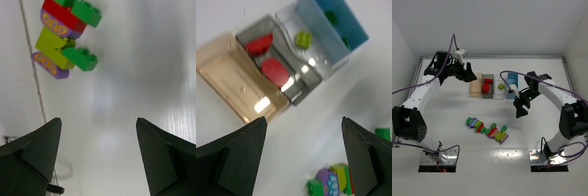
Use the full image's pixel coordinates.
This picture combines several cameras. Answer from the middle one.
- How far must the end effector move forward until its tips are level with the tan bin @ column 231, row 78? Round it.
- 7 inches.
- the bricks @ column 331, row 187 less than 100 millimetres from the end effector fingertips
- No.
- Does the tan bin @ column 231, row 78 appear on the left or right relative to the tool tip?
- Left.
